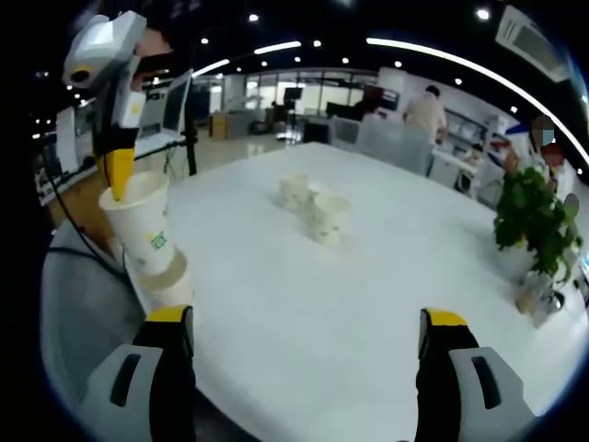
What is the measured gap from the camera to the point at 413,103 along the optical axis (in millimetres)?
1796

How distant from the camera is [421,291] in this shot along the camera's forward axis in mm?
295

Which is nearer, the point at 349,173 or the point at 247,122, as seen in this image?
the point at 349,173

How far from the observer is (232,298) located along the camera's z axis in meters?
0.260

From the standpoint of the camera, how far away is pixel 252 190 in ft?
1.836

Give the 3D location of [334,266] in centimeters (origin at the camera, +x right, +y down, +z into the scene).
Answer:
(5.4, 7.5, 33.7)

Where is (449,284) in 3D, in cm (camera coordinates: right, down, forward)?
(30.1, 12.4, 30.7)

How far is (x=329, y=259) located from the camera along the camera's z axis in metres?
0.352

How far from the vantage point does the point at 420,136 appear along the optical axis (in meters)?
0.894

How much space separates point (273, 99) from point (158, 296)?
5982mm

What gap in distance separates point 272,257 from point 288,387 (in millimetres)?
222

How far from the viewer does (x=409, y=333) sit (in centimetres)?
22.6

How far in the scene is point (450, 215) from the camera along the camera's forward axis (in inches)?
22.60

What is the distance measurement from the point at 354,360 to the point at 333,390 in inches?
1.97

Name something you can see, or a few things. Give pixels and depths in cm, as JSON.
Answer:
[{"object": "loose cups", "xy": [317, 207], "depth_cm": 35.3}]

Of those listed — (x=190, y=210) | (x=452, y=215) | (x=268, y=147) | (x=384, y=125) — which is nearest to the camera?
(x=190, y=210)

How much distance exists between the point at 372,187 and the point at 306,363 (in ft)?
2.018
